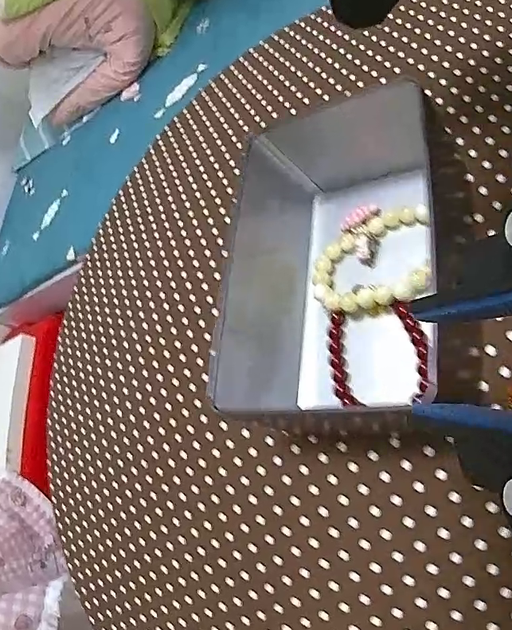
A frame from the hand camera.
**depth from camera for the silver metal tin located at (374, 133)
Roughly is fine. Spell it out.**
nine inches

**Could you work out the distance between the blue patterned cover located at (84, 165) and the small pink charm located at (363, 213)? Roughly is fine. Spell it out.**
forty-seven inches

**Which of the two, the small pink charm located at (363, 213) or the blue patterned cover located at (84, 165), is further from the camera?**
the blue patterned cover

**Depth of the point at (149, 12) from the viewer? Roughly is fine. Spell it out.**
forty-five inches

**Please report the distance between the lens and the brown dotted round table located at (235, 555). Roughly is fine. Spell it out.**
ten inches

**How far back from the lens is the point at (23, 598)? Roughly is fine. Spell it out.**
twenty-four inches

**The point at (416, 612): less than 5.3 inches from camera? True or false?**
false

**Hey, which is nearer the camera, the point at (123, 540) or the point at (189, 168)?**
the point at (123, 540)

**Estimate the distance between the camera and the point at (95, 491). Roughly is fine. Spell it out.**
thirteen inches

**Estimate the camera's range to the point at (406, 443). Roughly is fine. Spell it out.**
eight inches

